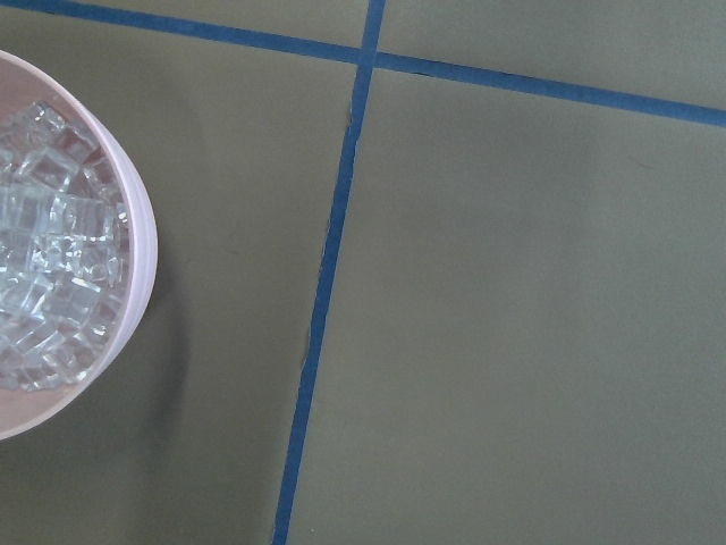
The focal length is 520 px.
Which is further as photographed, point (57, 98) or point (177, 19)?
point (177, 19)

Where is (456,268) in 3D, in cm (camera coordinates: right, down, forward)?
(6.0, -0.2, 34.1)

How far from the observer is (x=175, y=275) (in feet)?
1.143

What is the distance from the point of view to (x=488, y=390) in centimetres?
34.4

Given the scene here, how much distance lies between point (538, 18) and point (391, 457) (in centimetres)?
29.8

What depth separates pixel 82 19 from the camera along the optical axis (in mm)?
344

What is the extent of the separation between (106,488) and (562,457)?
12.09 inches

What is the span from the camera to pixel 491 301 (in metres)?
0.341

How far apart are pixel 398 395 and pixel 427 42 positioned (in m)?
0.229

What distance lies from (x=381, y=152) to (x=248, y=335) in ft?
0.487

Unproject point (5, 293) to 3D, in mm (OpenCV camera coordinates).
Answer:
(-200, 13, 292)

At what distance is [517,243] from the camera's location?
1.110 ft

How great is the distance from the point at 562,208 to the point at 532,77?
0.085m

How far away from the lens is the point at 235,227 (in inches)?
13.60

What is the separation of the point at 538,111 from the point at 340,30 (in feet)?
0.449

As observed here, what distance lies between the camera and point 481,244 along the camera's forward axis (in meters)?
0.339

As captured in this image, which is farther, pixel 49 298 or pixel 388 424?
pixel 388 424

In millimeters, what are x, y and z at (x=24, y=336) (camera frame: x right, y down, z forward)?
(-193, 37, 297)

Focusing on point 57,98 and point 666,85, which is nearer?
point 57,98

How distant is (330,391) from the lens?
34.8 centimetres

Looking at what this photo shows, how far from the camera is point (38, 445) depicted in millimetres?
358
